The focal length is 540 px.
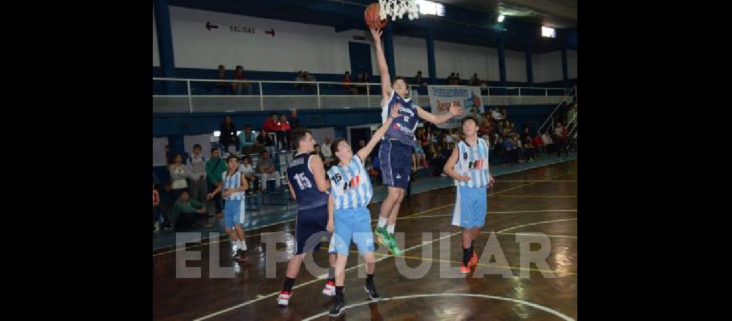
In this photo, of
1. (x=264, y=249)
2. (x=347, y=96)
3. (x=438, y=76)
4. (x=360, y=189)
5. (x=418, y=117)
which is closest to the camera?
(x=360, y=189)

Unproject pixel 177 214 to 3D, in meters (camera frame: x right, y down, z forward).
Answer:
(-3.76, 1.07, 10.80)

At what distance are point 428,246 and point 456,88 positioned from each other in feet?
45.1

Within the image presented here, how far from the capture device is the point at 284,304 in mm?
5508

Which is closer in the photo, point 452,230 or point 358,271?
point 358,271

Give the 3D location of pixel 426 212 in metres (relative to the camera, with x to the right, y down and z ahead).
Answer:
(1.27, 1.08, 11.34)

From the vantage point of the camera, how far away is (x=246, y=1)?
56.3 ft

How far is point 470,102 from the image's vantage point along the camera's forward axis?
21.4 metres

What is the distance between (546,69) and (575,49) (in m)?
2.29

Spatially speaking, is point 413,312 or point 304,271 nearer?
point 413,312

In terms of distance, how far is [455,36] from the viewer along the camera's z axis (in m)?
26.7

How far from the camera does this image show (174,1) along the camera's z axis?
16.5m

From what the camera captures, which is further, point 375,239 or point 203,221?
point 203,221

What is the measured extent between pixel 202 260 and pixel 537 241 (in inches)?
194

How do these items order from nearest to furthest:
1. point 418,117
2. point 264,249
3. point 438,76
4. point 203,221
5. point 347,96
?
point 418,117
point 264,249
point 203,221
point 347,96
point 438,76

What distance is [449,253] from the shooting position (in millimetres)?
7445

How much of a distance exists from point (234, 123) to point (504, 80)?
18.3 meters

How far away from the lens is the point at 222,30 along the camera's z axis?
60.5 feet

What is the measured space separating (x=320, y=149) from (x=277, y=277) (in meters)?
8.44

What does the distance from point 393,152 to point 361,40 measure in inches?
691

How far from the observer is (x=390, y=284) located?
20.0 feet

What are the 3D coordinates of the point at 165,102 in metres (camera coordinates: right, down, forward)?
(-5.03, -1.46, 13.61)

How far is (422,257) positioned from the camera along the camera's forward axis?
7.29 m
